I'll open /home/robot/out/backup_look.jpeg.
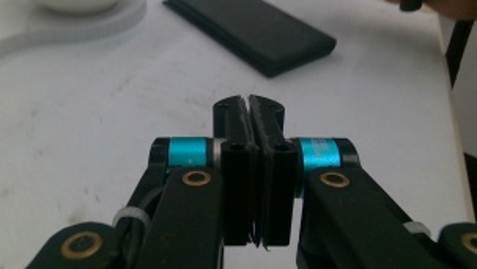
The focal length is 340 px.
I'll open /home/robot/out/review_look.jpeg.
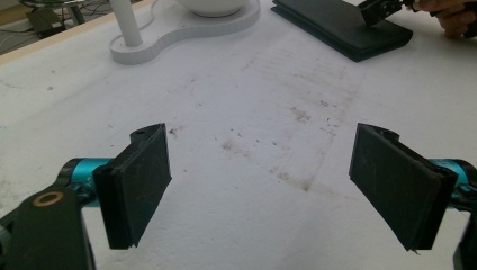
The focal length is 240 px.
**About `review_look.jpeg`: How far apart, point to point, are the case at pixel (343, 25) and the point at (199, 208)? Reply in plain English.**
About 11.9 in.

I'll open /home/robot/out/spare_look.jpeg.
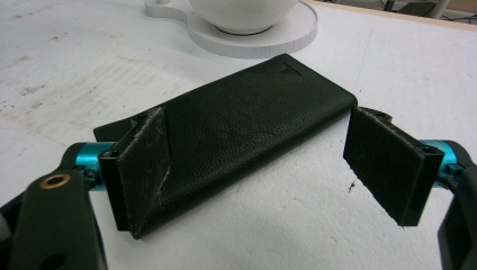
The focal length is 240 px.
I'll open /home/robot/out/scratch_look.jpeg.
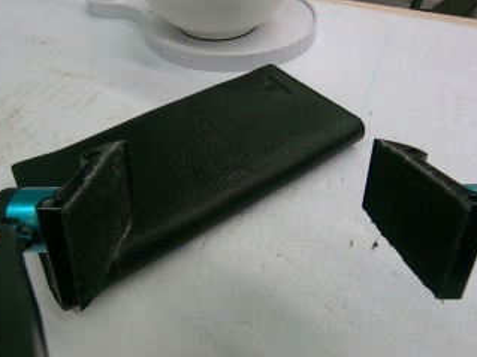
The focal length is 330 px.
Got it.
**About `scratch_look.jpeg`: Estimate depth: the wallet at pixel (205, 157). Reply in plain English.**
Depth: 7.0 in.

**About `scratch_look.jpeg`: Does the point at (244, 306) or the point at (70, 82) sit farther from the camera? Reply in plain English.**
The point at (70, 82), I'd say.

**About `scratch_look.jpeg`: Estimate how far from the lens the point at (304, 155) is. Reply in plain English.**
7.2 in.

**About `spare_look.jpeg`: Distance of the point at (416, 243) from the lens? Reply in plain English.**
5.5 in from the camera.

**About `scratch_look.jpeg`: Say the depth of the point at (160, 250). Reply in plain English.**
5.8 in.

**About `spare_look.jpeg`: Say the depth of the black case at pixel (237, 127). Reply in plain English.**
7.0 in from the camera.

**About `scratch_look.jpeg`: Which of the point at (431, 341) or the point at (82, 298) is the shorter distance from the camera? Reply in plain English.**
The point at (82, 298) is the nearer one.

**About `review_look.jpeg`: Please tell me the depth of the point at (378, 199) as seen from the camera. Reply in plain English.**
About 3.5 in from the camera.

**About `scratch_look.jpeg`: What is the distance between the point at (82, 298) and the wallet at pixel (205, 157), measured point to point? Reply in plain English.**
4.4 in or so.

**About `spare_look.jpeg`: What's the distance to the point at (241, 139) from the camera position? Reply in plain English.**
Estimated at 6.7 in.

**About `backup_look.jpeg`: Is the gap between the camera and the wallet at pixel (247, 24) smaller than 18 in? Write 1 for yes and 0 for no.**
1

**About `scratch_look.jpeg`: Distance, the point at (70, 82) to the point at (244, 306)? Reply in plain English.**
roughly 8.9 in

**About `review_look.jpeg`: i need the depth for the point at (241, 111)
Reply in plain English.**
About 9.1 in.

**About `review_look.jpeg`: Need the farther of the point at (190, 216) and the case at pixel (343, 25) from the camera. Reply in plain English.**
The case at pixel (343, 25) is more distant.

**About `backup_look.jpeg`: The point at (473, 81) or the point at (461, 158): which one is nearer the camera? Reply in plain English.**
Pretty sure it's the point at (461, 158).

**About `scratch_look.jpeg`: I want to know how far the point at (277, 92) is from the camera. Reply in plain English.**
About 8.8 in from the camera.

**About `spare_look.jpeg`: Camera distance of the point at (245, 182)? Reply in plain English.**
It's roughly 6.6 in from the lens.

